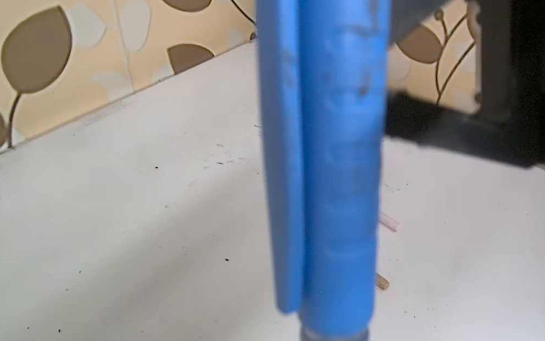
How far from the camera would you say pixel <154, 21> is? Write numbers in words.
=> Sixty-eight centimetres
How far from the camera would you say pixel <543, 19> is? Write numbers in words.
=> Nine centimetres
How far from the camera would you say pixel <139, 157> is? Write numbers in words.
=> Fifty-four centimetres
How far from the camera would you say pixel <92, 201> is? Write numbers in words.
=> Forty-eight centimetres
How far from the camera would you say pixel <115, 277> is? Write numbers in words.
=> Forty centimetres
